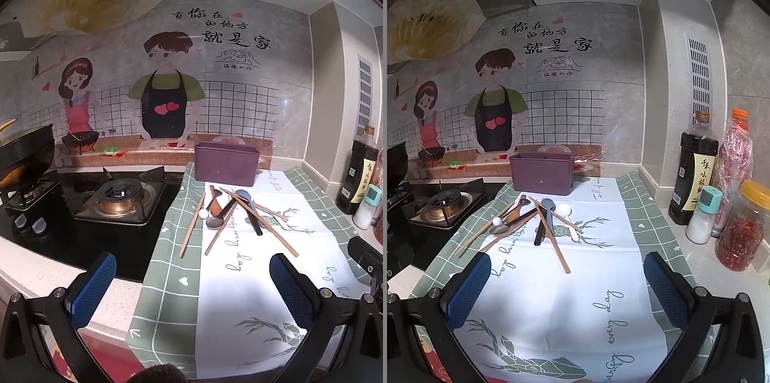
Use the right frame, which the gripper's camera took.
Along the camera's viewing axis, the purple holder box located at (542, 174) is 0.499 m out.
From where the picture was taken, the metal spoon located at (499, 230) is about 0.345 m away.
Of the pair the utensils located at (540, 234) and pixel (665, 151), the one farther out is pixel (665, 151).
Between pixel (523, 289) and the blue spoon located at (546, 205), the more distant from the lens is the blue spoon located at (546, 205).
